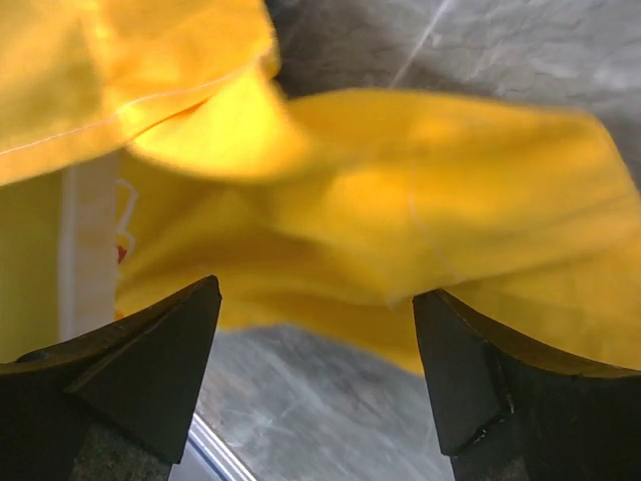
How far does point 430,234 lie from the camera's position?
127 mm

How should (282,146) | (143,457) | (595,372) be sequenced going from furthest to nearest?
(282,146)
(143,457)
(595,372)

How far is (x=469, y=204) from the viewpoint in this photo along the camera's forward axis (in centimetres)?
11.5

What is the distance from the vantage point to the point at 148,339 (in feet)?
0.302

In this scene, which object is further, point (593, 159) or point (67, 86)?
point (67, 86)

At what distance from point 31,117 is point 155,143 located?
46 millimetres

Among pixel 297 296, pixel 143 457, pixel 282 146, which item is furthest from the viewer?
pixel 297 296

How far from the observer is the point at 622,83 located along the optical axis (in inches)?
3.64

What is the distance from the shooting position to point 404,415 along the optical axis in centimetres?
19.0

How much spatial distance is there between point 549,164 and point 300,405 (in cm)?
20.8

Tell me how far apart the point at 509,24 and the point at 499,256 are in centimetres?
6.5

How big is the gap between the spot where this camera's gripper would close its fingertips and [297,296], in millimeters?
28

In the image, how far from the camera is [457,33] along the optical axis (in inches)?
4.35

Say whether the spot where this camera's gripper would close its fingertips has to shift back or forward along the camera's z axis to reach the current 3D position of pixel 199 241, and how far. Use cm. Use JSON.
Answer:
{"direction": "forward", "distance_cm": 3.3}

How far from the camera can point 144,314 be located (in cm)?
10.3

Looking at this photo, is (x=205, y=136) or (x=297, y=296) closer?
(x=205, y=136)

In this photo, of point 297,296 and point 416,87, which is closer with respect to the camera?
point 416,87

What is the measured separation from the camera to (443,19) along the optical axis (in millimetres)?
111

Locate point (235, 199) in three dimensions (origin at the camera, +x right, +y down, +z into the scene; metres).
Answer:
(-0.039, -0.016, 0.164)

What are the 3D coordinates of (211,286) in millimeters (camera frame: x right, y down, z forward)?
(-42, 17, 140)

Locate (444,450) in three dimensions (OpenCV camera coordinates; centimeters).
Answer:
(3.2, 5.9, 10.9)

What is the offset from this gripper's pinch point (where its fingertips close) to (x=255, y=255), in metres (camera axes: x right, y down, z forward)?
(-0.027, -0.011, 0.026)

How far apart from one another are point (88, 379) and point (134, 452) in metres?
0.028

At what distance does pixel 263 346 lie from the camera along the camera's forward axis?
0.821ft

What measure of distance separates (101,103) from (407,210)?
107 millimetres

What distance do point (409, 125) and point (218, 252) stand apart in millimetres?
106

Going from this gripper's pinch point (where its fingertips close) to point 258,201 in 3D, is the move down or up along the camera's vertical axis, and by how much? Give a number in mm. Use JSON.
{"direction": "up", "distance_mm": 33}
